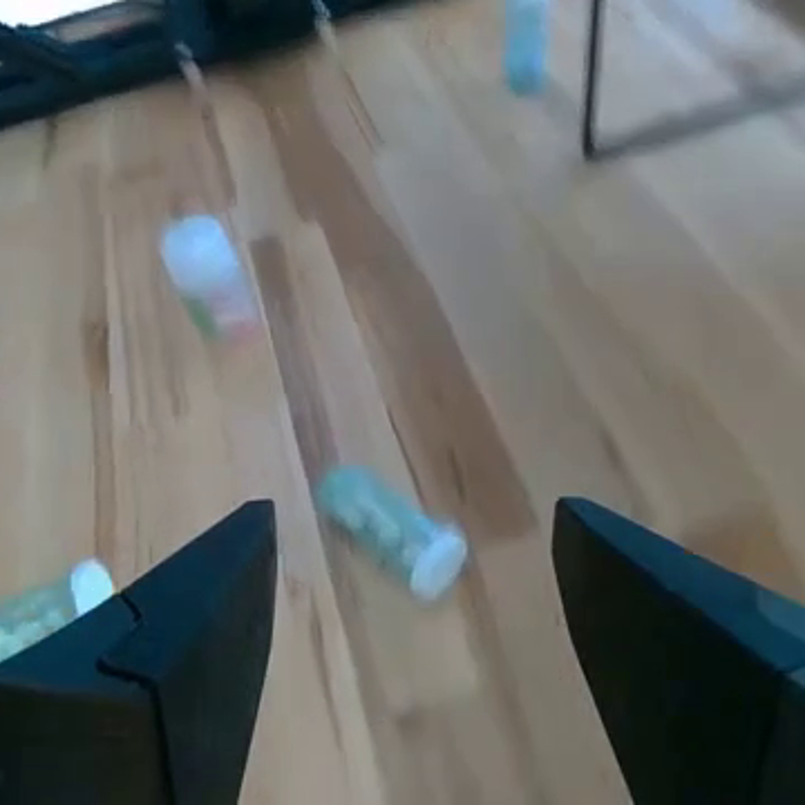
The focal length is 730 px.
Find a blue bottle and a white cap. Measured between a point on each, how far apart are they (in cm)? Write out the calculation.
Blue bottle: at (531, 57), depth: about 45.7 cm
White cap: at (446, 551), depth: about 26.9 cm
Difference in the image plane: about 28.4 cm
Depth difference = 45.7 - 26.9 = 18.8 cm
Total distance = sqrt(difference in the image plane^2 + depth difference^2) = sqrt(28.4^2 + 18.8^2) = 34.1 cm
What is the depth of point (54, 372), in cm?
38.8
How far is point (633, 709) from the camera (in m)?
0.083
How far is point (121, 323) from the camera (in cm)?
40.2
